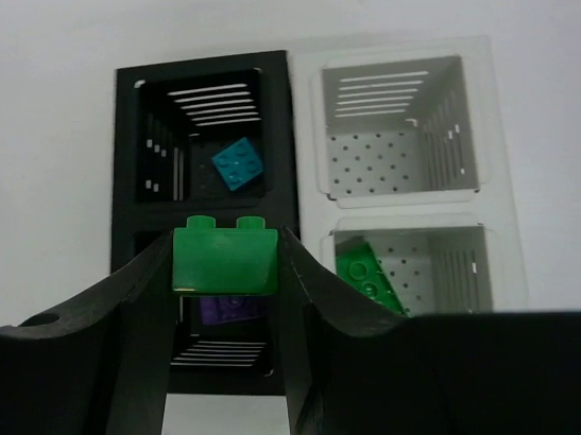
measured depth of the green lego at (366,276) (inches) = 12
real distance the black container at (284,138) to the white container at (483,204) (inches) = 4
larger camera distance the black container at (284,138) or the teal lego at (238,163) = teal lego
depth of the white container at (483,204) (inches) = 8
